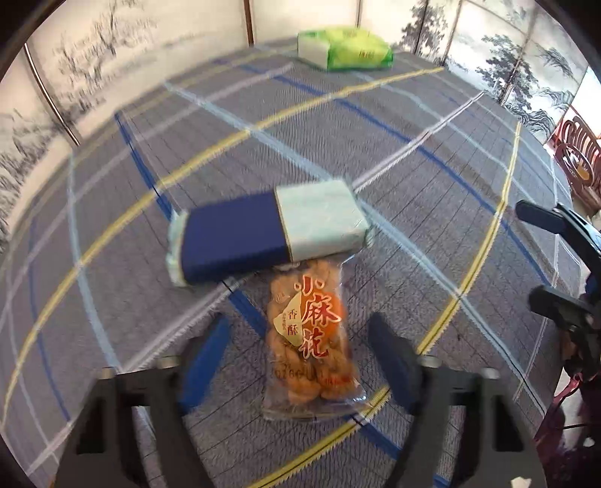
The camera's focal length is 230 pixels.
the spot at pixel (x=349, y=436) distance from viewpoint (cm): 10.0
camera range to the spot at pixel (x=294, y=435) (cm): 10.1
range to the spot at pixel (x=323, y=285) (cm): 11.4
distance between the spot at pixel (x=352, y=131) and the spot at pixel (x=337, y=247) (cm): 14.1
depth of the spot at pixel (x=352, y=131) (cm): 19.6
